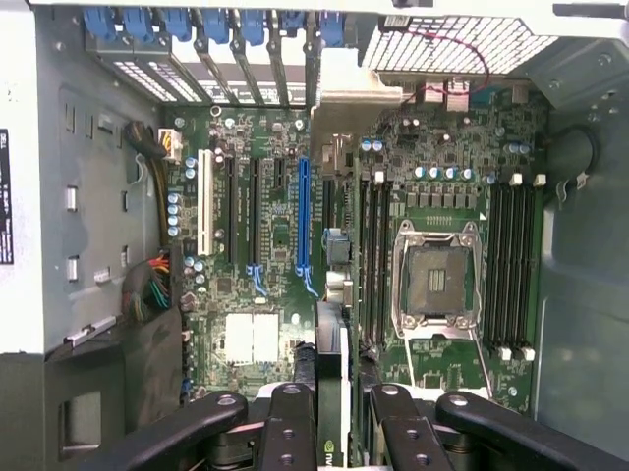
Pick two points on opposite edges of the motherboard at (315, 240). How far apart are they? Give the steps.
Actual size ≈ 31.5 cm
Edges: (169, 233), (538, 251)
Size in pixels = √((538 - 169)² + (251 - 233)²) = 369 px
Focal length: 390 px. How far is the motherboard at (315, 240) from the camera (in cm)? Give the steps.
Depth = focal length · actual size / size in pixels = 390 · 31.5 / 369 = 33.3 cm
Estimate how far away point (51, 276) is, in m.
0.19
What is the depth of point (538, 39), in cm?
22.8
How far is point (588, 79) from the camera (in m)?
0.24
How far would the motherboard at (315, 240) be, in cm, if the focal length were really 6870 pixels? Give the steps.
Depth = focal length · actual size / size in pixels = 6870 · 31.5 / 369 = 586.5 cm
